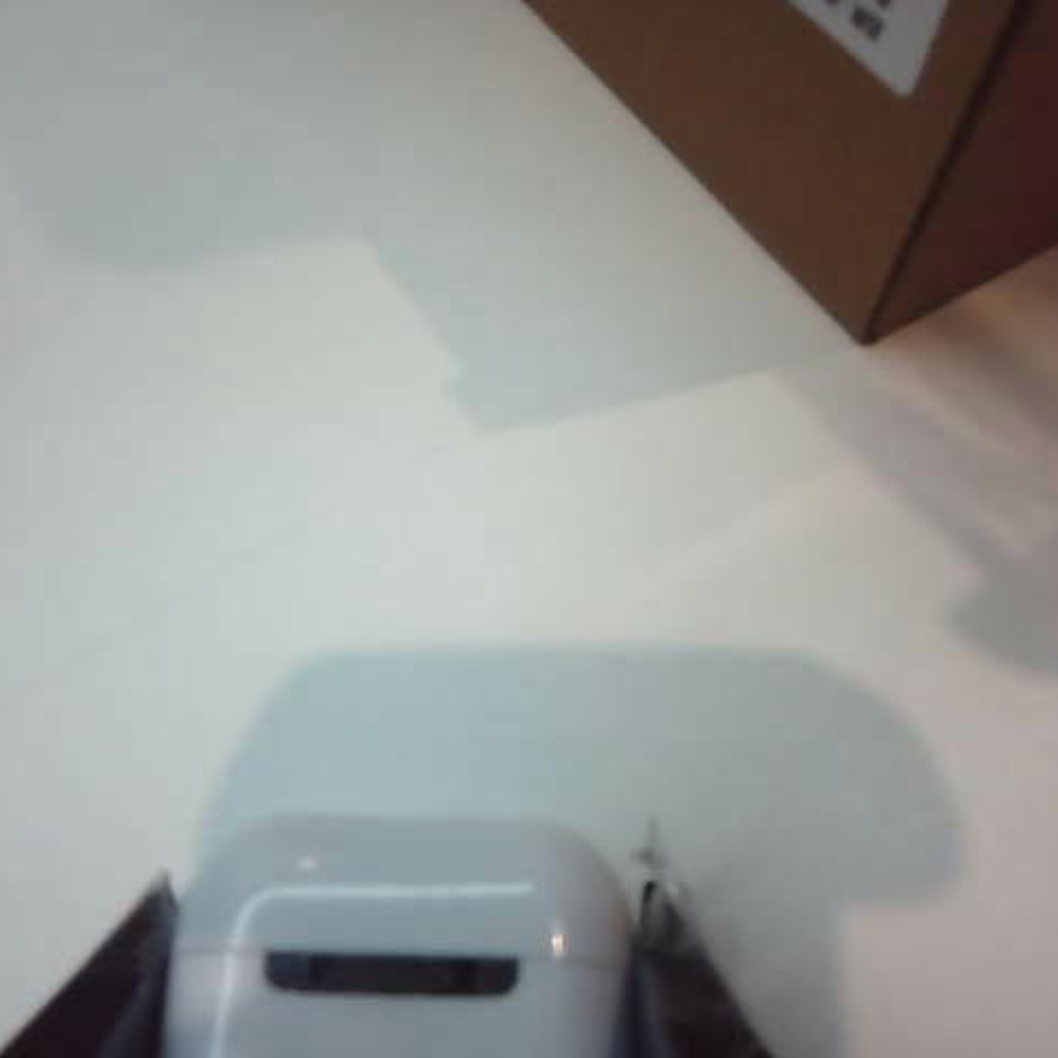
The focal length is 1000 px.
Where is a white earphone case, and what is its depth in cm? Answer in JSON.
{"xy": [402, 937], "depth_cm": 8.2}
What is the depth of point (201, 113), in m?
0.172
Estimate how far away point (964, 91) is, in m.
0.110
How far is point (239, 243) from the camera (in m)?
0.158
